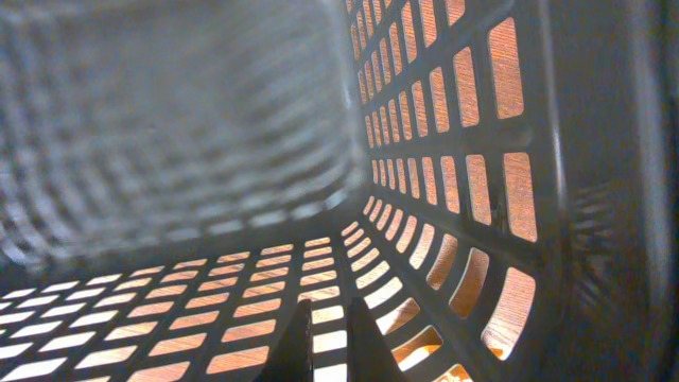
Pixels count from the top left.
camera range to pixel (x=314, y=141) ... 0.299 metres
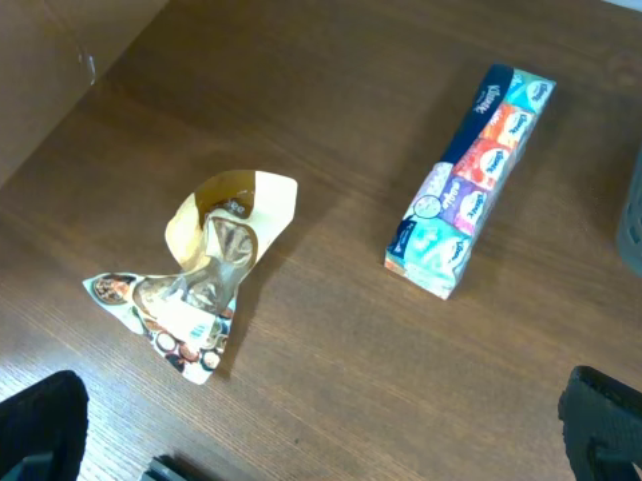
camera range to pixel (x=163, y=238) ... 0.495 metres
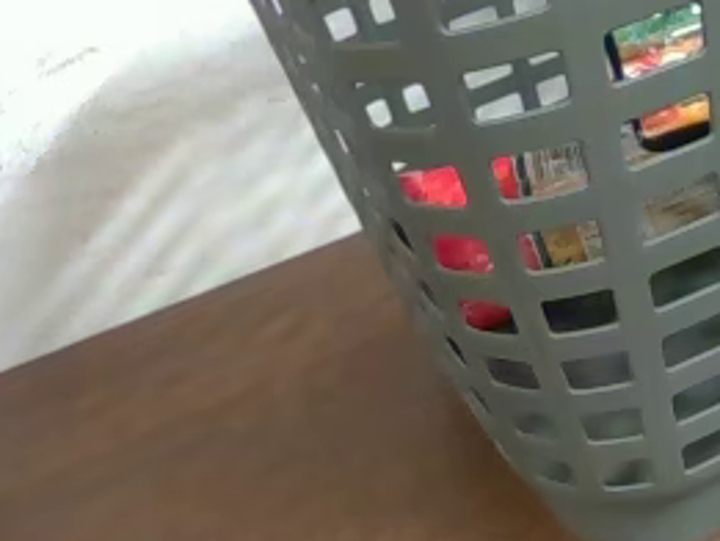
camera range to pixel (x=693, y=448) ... 0.284 metres
